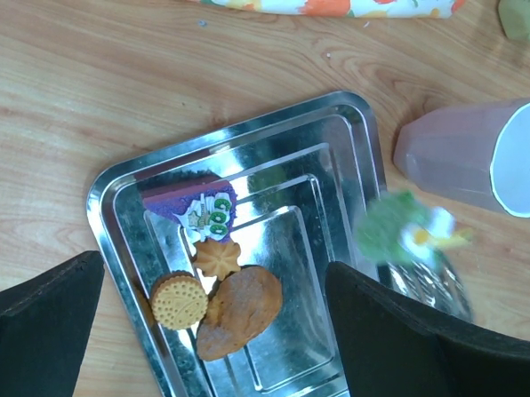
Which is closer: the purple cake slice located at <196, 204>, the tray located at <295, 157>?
the purple cake slice
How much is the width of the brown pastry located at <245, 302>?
around 2.1 inches
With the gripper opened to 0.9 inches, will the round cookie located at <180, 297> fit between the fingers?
no
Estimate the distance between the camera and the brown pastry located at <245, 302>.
around 12.9 inches
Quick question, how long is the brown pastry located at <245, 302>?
around 3.6 inches
